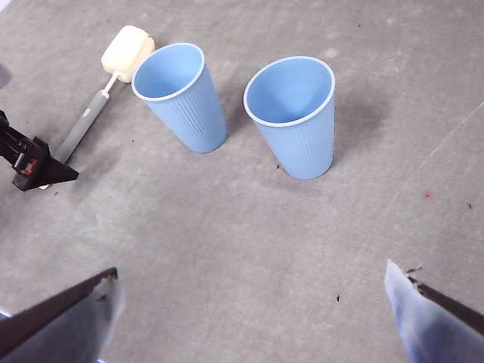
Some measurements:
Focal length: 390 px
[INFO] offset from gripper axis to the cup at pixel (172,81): Left by 99 millimeters and up by 42 millimeters.
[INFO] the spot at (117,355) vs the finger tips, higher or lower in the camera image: Lower.
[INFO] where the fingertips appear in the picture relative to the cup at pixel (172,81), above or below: Below.
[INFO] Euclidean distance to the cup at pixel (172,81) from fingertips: 373 millimeters.
